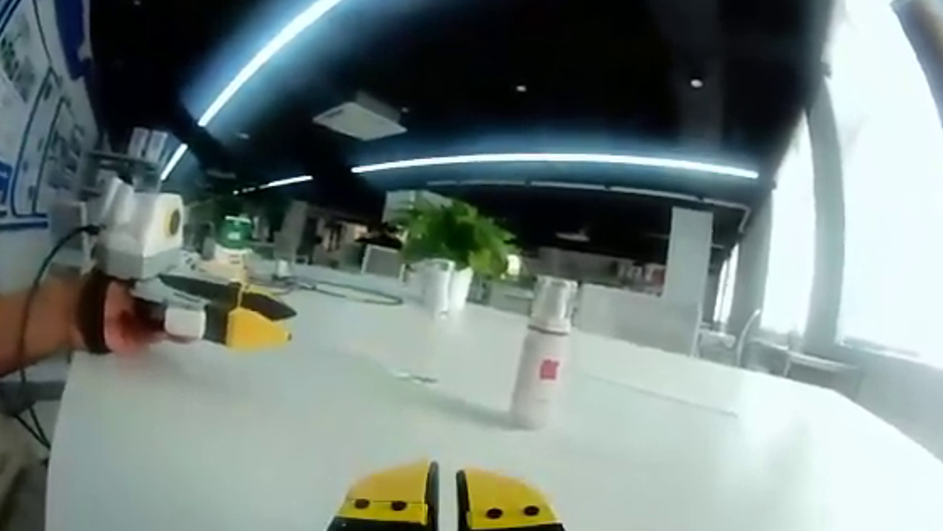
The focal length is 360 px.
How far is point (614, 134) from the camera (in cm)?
310.0
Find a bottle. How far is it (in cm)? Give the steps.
Pixel: (545, 352)
Edge pixels: (522, 349), (566, 357)
Apparent span = √((566 − 522)² + (357 − 349)²) = 45 px
Real span ≈ 3.5 cm
Depth = focal length × real span / apparent span = 360 × 3.5 / 45 = 28.0 cm
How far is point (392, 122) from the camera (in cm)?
358.3
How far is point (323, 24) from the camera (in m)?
2.183
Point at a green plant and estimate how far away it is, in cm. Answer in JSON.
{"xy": [450, 232], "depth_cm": 92.1}
